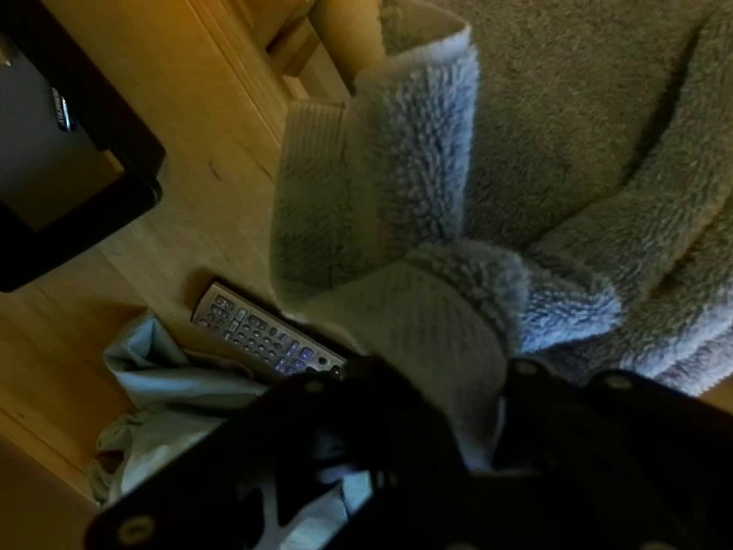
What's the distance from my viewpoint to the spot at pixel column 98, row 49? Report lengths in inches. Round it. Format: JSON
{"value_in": 13}
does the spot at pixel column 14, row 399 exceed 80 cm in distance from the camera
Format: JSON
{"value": false}
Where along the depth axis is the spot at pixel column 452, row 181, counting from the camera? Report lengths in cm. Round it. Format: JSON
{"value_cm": 15}
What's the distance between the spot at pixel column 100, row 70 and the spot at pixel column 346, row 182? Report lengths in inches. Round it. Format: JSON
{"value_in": 10}
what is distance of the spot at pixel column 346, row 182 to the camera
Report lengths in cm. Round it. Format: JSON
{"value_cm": 16}
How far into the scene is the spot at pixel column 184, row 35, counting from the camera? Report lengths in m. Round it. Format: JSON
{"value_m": 0.32}
